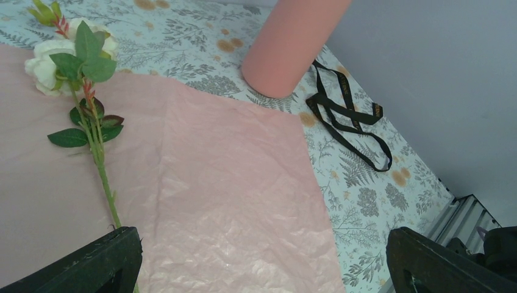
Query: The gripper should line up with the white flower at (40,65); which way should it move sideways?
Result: Left
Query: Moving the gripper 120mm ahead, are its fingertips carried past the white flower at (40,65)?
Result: No
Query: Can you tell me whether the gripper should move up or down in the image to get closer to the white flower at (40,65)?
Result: Up
